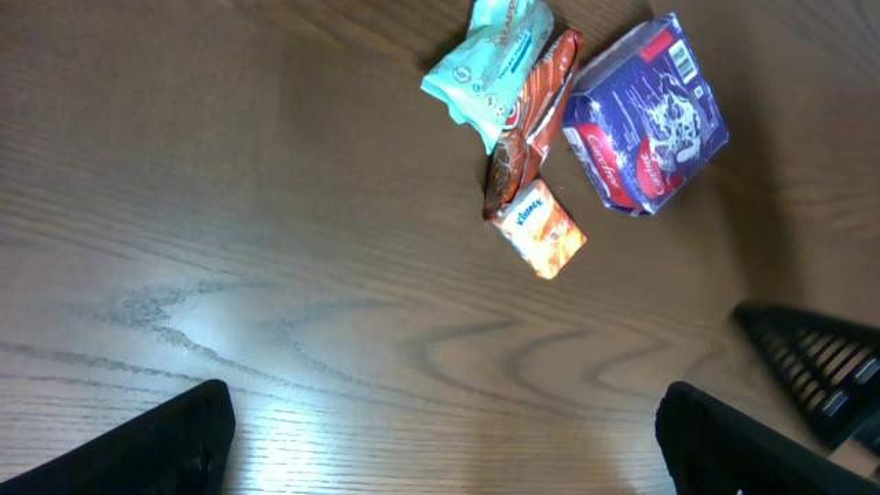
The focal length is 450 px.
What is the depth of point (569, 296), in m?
0.432
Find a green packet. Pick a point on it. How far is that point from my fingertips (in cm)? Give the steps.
Where the fingertips would meet: pixel (438, 406), depth ≈ 9.5 cm
Green packet: pixel (477, 76), depth ≈ 33.2 cm
Ahead = object depth - fingertip depth = 33.2 - 9.5 = 23.7 cm
Right of the fingertips ≈ 2.7 cm
Down from the fingertips ≈ -16.2 cm
Total distance = √(ahead² + right² + down²) = √(23.7² + 2.7² + (-16.2)²) = 28.8 cm
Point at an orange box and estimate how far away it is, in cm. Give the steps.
Pixel: (532, 222)
Edges: (517, 251), (564, 211)
Span in pixels = √((564 - 517)² + (251 - 211)²) = 62 px
Physical span ≈ 5.3 cm
Depth = focal length · physical span / span in pixels = 450 · 5.3 / 62 = 38.5 cm
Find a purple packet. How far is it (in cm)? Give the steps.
Pixel: (642, 124)
Edges: (606, 49), (680, 184)
Span in pixels = √((680 - 606)² + (184 - 49)²) = 154 px
Physical span ≈ 13.3 cm
Depth = focal length · physical span / span in pixels = 450 · 13.3 / 154 = 38.9 cm
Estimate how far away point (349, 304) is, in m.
0.358
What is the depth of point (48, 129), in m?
0.275
